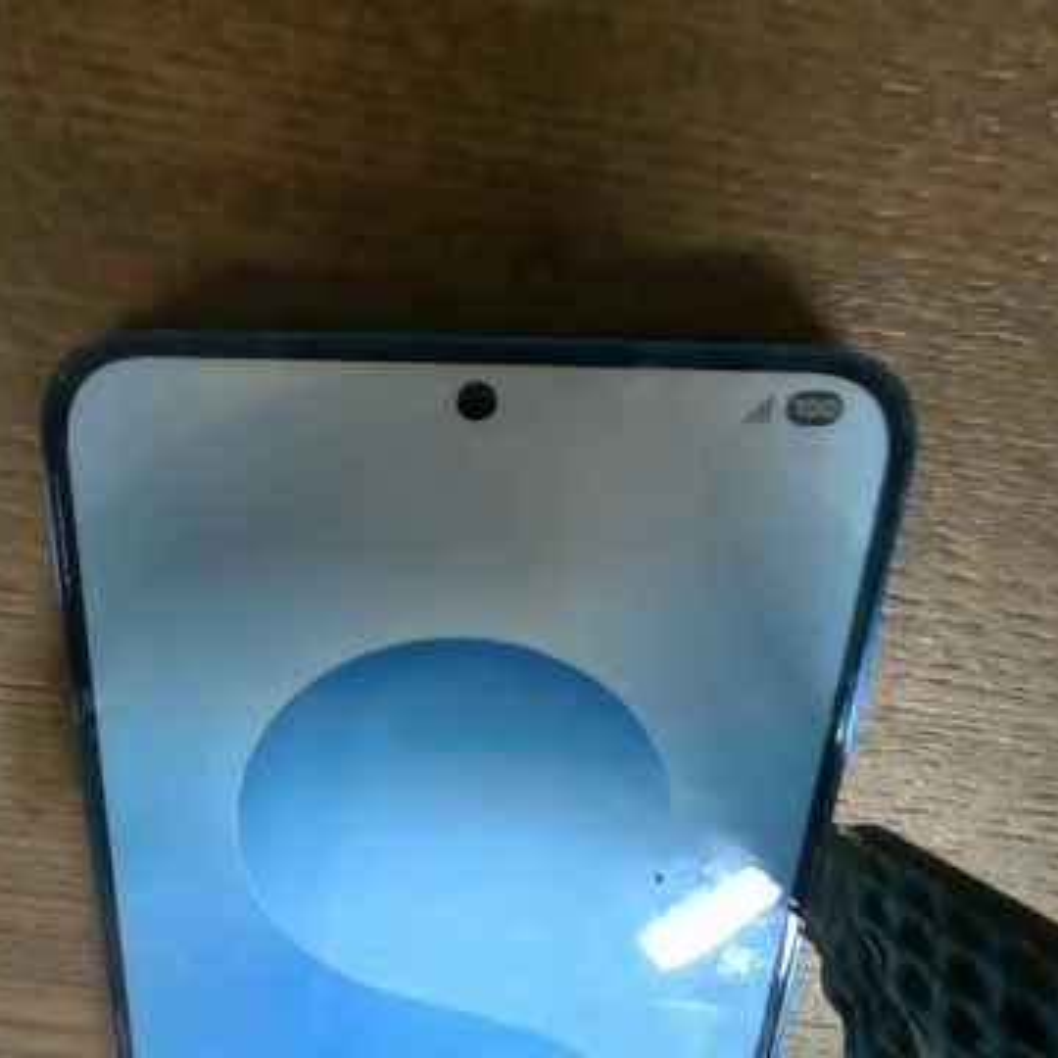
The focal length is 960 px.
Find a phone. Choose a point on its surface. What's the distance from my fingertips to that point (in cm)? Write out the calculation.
Where the fingertips would meet: pixel (380, 868), depth ≈ 9.5 cm
Phone: pixel (468, 571), depth ≈ 8.8 cm
Ahead = object depth - fingertip depth = 8.8 - 9.5 = -0.7 cm
Right of the fingertips ≈ 0.8 cm
Down from the fingertips ≈ -3.0 cm
Total distance = sqrt(ahead^2 + right^2 + down^2) = sqrt((-0.7)^2 + 0.8^2 + (-3.0)^2) = 3.2 cm
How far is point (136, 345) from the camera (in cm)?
8.4
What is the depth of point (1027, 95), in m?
0.081
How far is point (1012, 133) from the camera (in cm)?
8.2
